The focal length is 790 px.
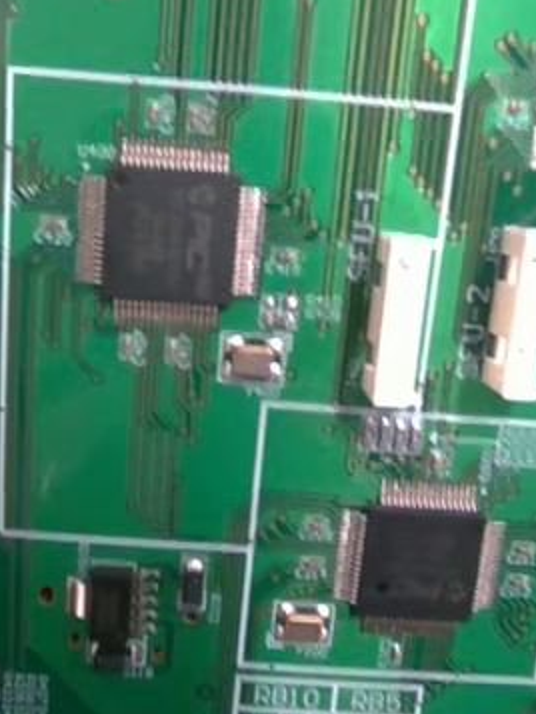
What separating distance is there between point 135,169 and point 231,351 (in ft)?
0.050

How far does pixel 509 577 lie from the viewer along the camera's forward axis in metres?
0.066

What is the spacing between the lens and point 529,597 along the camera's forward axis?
66 millimetres

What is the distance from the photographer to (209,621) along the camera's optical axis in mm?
65

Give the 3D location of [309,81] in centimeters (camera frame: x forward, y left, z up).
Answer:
(5.7, -0.3, 2.0)

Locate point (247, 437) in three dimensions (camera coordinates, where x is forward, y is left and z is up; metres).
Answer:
(0.062, 0.002, -0.006)

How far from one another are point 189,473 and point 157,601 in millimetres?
12

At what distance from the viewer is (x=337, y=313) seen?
6.0cm

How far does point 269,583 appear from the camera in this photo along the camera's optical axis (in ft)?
0.212

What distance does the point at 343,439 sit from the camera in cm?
6.2

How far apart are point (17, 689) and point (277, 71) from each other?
5.4 cm

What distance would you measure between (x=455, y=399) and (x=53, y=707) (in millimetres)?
43

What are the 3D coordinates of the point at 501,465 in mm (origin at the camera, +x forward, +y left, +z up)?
(64, -19, -9)

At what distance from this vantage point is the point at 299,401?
0.202 feet

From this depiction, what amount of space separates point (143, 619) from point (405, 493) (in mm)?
24

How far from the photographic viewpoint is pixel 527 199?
0.059 m

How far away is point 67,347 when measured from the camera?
6.0 centimetres

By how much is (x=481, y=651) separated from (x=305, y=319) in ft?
0.107
